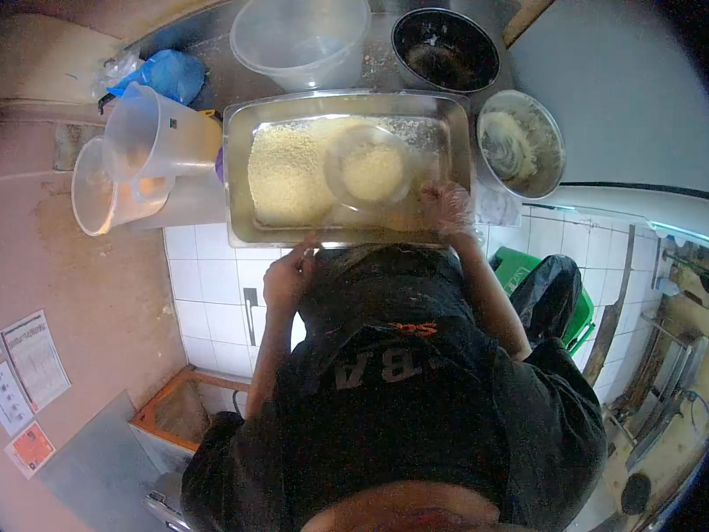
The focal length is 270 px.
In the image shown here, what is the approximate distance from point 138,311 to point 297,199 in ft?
4.976

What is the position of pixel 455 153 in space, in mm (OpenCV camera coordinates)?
(240, -261, 564)

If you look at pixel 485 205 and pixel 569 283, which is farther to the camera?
pixel 569 283

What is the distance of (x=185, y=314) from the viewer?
5.709 ft

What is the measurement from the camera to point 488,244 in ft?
4.882

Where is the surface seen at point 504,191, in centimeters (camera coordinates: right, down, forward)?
(37.3, -18.3, 58.0)

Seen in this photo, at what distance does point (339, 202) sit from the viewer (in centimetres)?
59.0

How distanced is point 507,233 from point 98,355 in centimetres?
249.8

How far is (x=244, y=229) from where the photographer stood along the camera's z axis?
0.576 meters

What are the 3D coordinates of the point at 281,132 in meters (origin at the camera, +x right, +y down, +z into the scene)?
(-0.167, -0.322, 0.578)

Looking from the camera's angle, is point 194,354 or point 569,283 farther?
point 194,354

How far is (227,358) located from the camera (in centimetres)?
178.6

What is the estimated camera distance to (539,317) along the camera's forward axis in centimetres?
91.3

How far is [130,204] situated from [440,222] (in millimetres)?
808

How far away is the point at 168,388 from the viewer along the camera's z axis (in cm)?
153.1

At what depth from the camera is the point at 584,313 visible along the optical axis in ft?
3.023

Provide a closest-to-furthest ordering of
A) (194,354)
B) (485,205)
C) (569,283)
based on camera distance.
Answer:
1. (485,205)
2. (569,283)
3. (194,354)

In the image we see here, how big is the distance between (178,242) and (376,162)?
1.624 m

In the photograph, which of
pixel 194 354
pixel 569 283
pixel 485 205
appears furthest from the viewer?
pixel 194 354

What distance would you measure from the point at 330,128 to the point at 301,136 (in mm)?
70

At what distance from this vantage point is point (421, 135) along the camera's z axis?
0.569 m

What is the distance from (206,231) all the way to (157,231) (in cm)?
43.6

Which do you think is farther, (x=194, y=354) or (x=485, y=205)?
(x=194, y=354)
